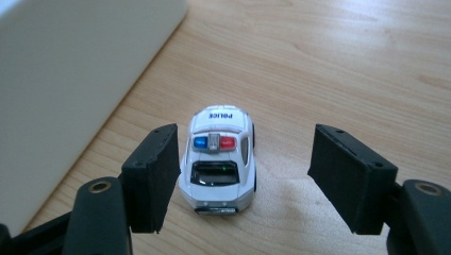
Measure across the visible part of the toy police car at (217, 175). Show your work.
True size ≈ 6.1 cm
Edges: (217, 105), (217, 213)
Apparent size = 213 - 105 = 108 px
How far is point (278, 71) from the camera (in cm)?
17.7
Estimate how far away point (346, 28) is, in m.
0.19
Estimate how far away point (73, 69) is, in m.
0.13
